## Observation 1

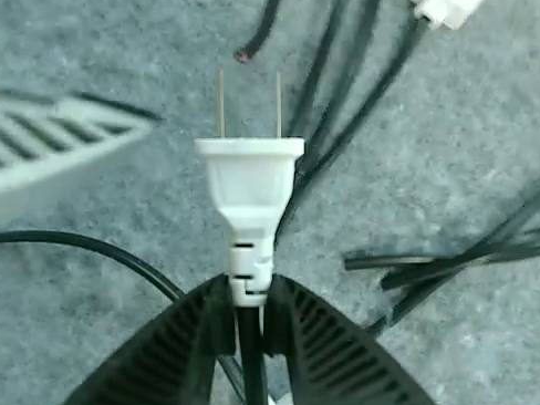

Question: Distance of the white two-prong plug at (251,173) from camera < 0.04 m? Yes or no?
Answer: no

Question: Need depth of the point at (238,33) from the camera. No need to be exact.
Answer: 0.20 m

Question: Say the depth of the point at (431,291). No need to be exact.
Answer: 0.19 m

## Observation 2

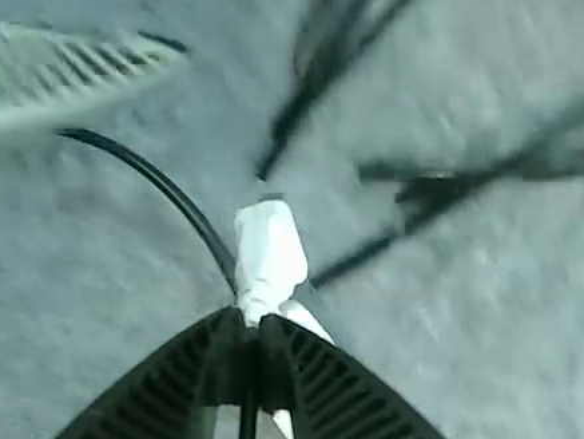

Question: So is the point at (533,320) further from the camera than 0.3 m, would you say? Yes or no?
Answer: no

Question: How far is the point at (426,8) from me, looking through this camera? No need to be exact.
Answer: 0.21 m

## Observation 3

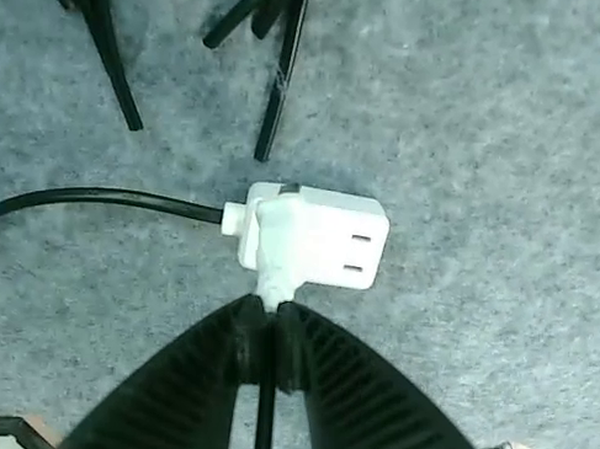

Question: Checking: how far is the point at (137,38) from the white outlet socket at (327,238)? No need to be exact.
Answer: 0.09 m

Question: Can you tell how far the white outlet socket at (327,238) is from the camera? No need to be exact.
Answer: 0.19 m

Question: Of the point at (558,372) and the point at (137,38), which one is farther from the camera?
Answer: the point at (558,372)

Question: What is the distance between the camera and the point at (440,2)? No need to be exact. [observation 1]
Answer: 0.20 m

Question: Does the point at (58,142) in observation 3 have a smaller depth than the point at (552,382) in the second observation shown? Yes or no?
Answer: yes

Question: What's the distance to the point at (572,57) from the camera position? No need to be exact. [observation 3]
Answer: 0.18 m

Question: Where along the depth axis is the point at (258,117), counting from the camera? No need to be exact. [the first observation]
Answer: 0.19 m

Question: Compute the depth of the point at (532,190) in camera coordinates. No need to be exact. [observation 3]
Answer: 0.20 m

